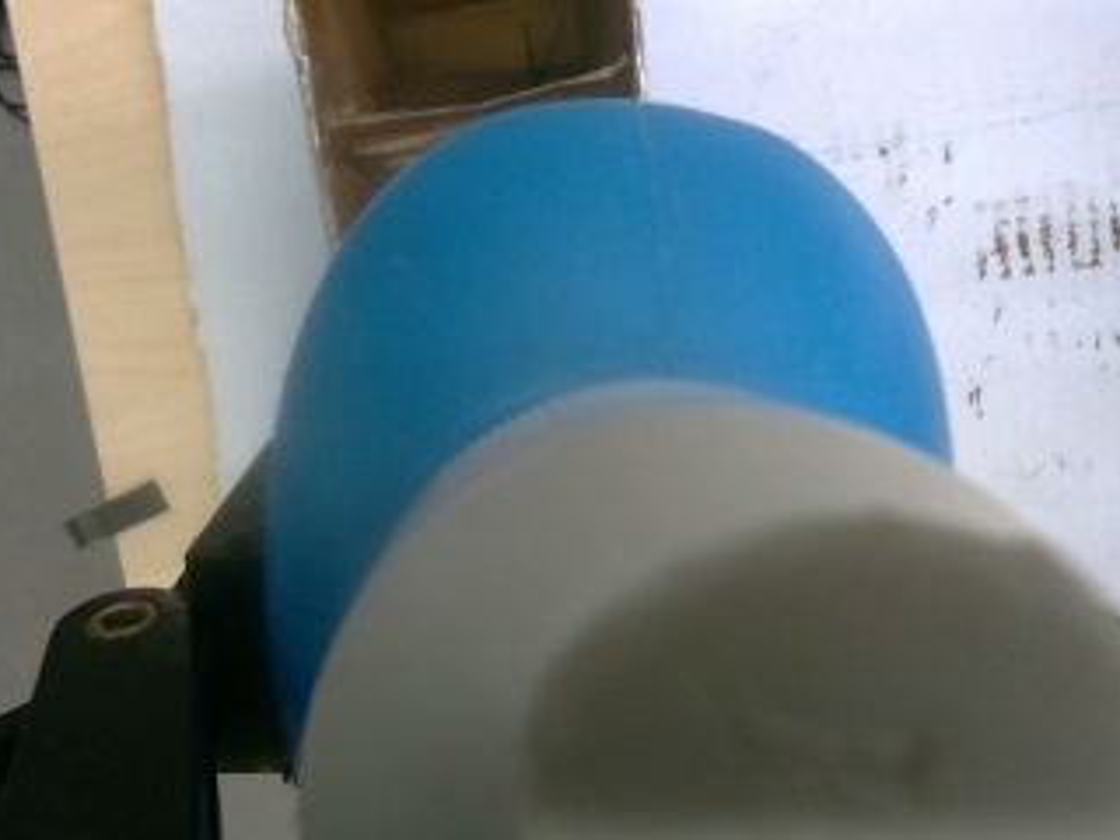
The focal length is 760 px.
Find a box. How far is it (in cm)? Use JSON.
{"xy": [414, 64], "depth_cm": 38.6}
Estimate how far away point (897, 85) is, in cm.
37.8
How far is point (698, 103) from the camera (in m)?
0.386
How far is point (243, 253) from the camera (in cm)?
42.3
